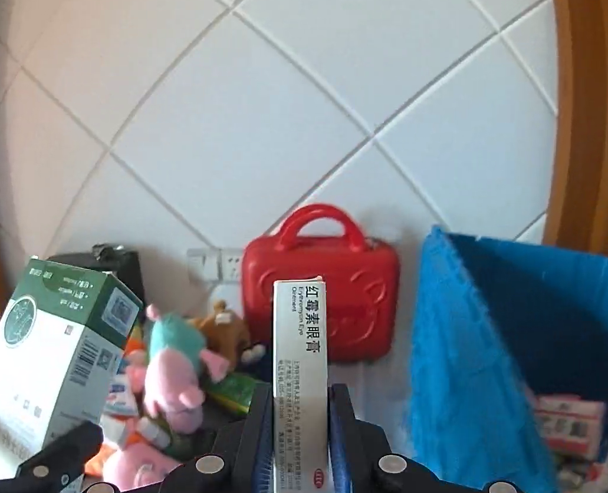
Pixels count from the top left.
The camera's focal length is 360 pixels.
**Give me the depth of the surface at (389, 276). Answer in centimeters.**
62.9

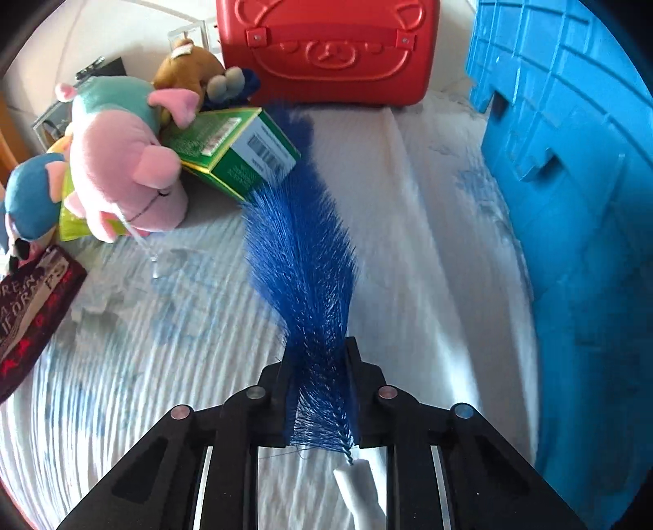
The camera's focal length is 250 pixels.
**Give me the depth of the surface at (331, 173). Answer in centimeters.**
22.0

